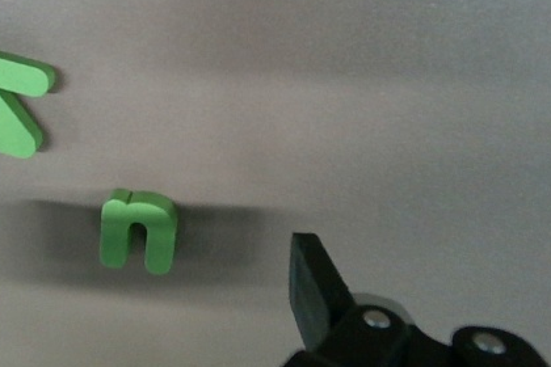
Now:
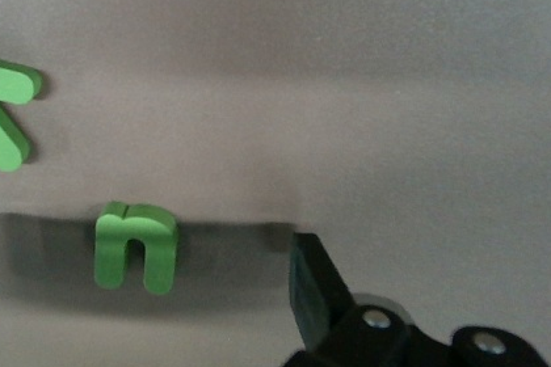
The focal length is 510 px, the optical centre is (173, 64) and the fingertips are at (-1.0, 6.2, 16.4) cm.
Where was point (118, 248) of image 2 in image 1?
[122, 231]
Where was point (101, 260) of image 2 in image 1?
[106, 241]
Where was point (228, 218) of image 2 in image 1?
[225, 205]
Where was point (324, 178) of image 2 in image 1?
[313, 171]
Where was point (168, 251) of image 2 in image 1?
[168, 234]
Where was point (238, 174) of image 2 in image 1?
[233, 165]
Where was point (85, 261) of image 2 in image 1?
[91, 242]
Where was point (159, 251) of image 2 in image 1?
[160, 234]
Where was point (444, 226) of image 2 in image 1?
[423, 218]
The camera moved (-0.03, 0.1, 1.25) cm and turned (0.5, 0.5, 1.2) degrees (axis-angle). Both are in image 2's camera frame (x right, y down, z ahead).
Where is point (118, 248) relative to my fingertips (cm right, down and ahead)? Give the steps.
Same point in image 1: (122, 231)
Lens distortion: small
With the camera's turn undone = (122, 231) rotated by (-0.5, -0.5, -1.2) degrees = (121, 237)
Parallax in y = 237 - 248 = -11 px
Pixels from centre = 237 - 64 = 173 px
Depth = (focal length × move down - pixels from centre × move ahead) / parallax = (510 × 0.1 - 173 × 1.25) / (-11) = (51 - 216.25) / (-11) = -165.25 / (-11) = 15.0 cm
Right of the camera = (x - centre x) × depth / focal length = (118 - 173) × 15.0 / 510 = -1.6 cm
Down from the camera = (y - centre y) × depth / focal length = (248 - 64) × 15.0 / 510 = 5.4 cm
From the fingertips = (right, down, depth) - fingertips = (-1.6, 5.4, 15.0) - (-1.0, 6.2, 16.4) = (-0.6, -0.8, -1.4) cm
Between the fingers? yes
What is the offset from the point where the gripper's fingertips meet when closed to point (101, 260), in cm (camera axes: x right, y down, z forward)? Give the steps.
Same point in image 1: (106, 241)
Lens distortion: small
With the camera's turn undone = (106, 241) rotated by (-0.5, -0.5, -1.2) degrees = (105, 248)
Parallax in y = 248 - 260 = -12 px
Pixels from centre = 248 - 64 = 184 px
Depth = (focal length × move down - pixels from centre × move ahead) / parallax = (510 × 0.1 - 184 × 1.25) / (-12) = (51 - 230) / (-12) = -179 / (-12) = 14.9 cm
Right of the camera = (x - centre x) × depth / focal length = (101 - 173) × 14.9 / 510 = -2.1 cm
Down from the camera = (y - centre y) × depth / focal length = (260 - 64) × 14.9 / 510 = 5.7 cm
From the fingertips = (right, down, depth) - fingertips = (-2.1, 5.7, 14.9) - (-1.0, 6.2, 16.4) = (-1.1, -0.5, -1.5) cm
Between the fingers? yes
